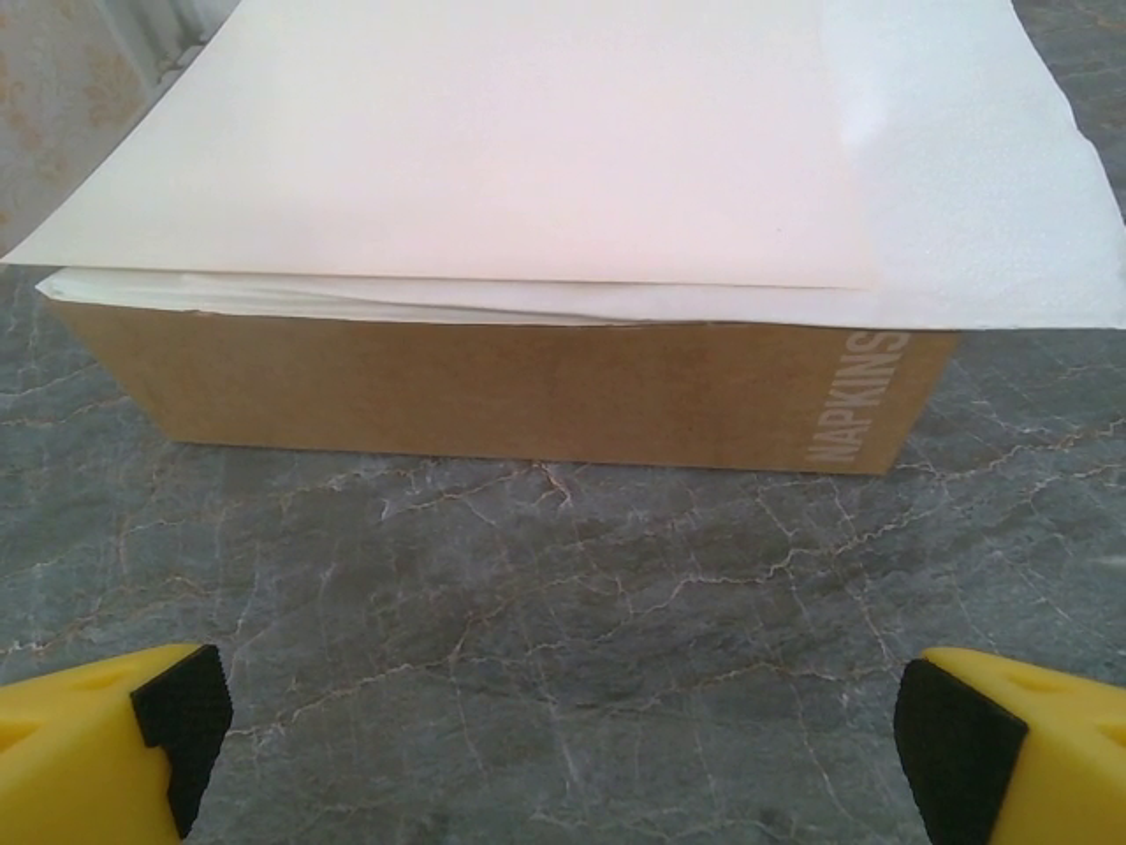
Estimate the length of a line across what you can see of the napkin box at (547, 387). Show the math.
Actual span ~ 20.2 cm
Edge pixels: (105, 367), (922, 404)
Span in pixels = sqrt((922 - 105)**2 + (404 - 367)**2) = 818 px
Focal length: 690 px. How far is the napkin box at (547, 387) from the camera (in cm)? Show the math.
Depth = focal length * actual span / span in pixels = 690 * 20.2 / 818 = 17.0 cm
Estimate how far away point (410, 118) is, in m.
0.190
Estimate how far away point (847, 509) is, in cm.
17.4
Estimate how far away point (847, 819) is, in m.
0.134
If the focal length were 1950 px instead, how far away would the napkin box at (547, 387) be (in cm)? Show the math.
Depth = focal length * actual span / span in pixels = 1950 * 20.2 / 818 = 48.2 cm
